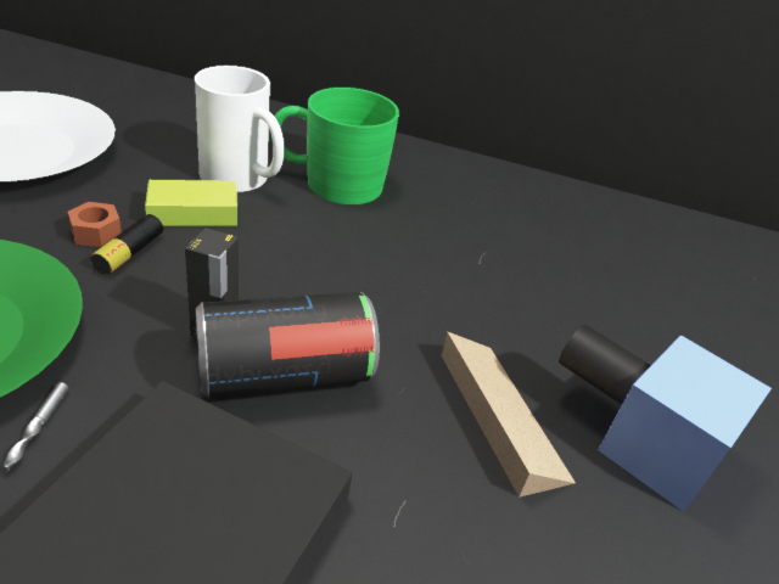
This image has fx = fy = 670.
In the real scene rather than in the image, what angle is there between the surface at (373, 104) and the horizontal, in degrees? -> 89
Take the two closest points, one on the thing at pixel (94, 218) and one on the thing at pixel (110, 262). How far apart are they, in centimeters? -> 1.0
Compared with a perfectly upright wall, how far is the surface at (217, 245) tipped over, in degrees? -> 90
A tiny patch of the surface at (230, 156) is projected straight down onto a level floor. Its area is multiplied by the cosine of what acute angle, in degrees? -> 90
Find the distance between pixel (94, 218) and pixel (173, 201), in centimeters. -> 7.1
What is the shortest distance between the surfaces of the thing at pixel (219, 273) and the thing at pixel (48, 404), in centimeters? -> 9.4
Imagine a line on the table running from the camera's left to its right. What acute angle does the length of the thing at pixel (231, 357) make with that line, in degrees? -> 15
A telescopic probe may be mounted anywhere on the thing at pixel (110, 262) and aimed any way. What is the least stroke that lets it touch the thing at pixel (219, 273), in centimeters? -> 9.0
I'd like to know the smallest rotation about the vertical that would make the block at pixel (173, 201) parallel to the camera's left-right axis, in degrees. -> 12
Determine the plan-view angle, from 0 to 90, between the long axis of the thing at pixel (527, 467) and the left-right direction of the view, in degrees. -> 71
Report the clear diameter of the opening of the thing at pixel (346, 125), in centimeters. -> 8.6
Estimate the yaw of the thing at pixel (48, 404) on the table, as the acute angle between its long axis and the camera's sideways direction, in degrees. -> 83
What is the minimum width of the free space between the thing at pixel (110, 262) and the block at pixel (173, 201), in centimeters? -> 0.6
